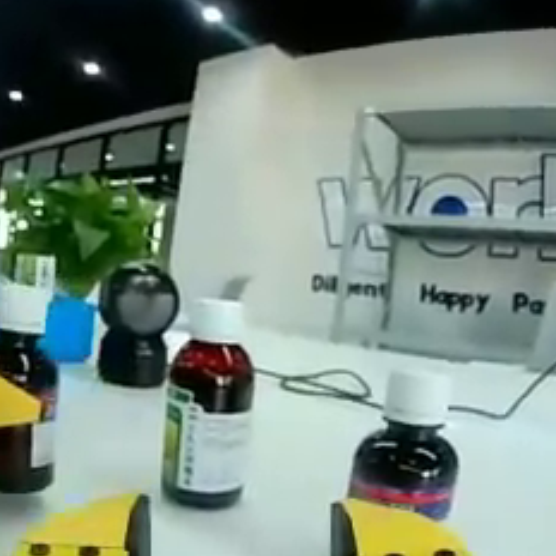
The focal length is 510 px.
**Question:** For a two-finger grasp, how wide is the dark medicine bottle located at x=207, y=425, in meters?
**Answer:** 0.043 m

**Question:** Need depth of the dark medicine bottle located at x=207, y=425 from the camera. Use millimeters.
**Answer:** 254 mm

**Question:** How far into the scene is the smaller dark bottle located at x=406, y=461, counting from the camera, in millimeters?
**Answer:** 189 mm

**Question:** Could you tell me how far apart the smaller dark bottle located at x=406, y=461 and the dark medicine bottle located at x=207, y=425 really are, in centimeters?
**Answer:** 10.8 cm

